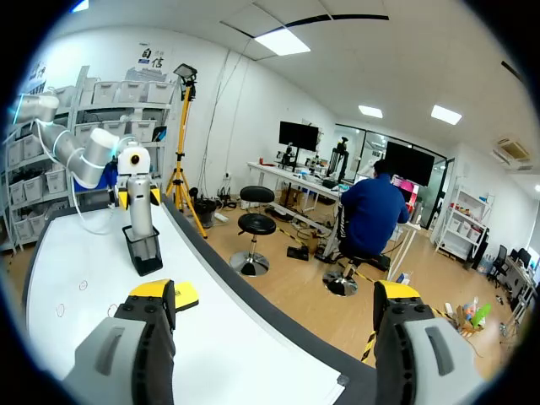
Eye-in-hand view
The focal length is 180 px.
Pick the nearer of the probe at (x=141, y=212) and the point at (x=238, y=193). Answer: The probe at (x=141, y=212), I think.
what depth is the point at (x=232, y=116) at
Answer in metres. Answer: The depth is 2.67 m.
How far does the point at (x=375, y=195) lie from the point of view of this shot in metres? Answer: It's roughly 1.15 m from the lens.
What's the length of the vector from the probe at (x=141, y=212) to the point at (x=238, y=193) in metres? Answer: Around 3.13 m, point to point.
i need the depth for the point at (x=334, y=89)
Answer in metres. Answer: Somewhere near 3.17 m.
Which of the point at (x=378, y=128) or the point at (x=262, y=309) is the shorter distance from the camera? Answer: the point at (x=262, y=309)
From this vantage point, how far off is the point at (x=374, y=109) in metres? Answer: Approximately 3.44 m.
